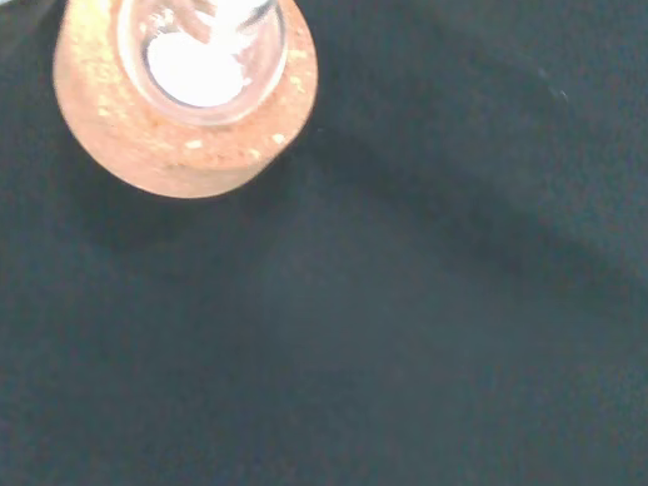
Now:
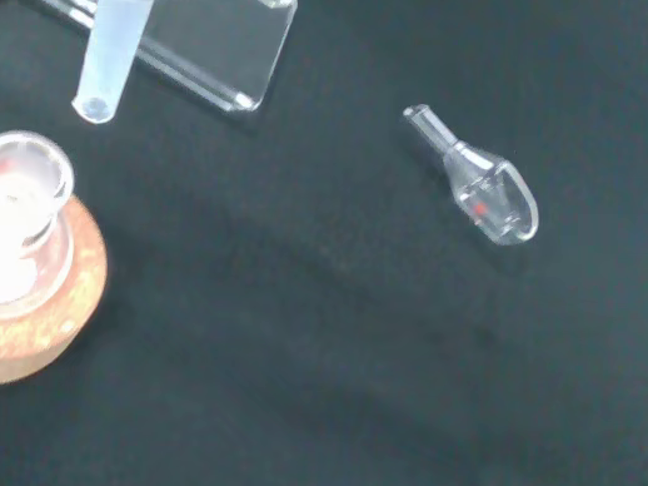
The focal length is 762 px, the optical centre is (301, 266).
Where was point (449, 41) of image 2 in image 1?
out of view
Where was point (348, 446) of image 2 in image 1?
[558, 297]
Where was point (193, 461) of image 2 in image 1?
[395, 299]
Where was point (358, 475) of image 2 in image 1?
[567, 329]
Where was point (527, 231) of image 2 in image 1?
out of view
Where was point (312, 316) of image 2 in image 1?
[524, 149]
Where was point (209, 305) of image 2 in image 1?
[413, 128]
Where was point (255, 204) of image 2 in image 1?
[467, 12]
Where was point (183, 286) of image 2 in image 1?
[386, 105]
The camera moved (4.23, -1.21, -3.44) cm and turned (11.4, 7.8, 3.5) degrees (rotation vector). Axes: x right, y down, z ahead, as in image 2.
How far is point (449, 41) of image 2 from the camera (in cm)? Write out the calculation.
Match in image 1: out of view, so can't triangulate
Depth by eye ≈ 53.5 cm
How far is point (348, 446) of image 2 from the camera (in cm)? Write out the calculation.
Match in image 1: (558, 297)
Lens distortion: small
With the camera's turn undone = (558, 297) rotated by (-11.4, -7.8, -3.5) degrees = (458, 436)
Disparity in x = 458 - 348 = 110 px
Pixels from centre = 458 - 301 = 157 px
Depth = (focal length · move right - pixels from centre · move ahead) / disparity = (762 · 4.23 - 157 · (-3.44)) / 110 = (3223.26 - (-540.08)) / 110 = 3763.34 / 110 = 34.2 cm
